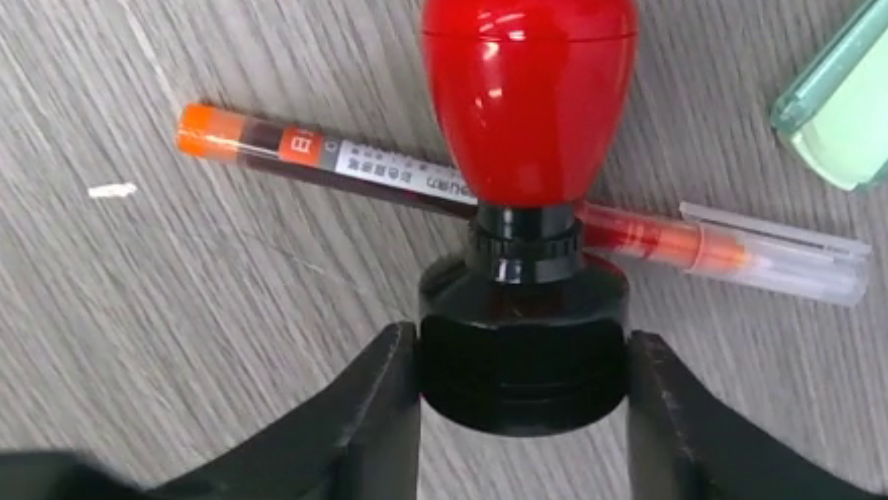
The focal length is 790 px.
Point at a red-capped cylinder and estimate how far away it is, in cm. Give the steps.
Position in the image: (530, 49)
Opposite edges: (431, 89), (628, 89)
Apparent size = 628 - 431 = 197 px
True size ~ 3.3 cm
Distance = focal length * true size / apparent size = 790 * 3.3 / 197 = 13.2 cm
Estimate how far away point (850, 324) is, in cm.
18.6
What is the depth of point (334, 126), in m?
0.15
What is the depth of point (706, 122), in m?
0.16
